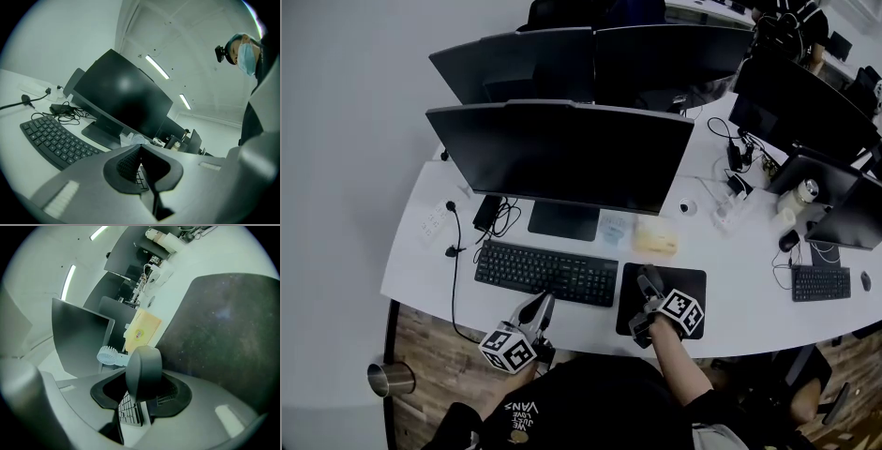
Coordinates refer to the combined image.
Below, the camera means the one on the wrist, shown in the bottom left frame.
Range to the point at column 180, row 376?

2.6 inches

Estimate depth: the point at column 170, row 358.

3.9 inches

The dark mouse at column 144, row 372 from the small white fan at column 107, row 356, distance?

6.9 inches

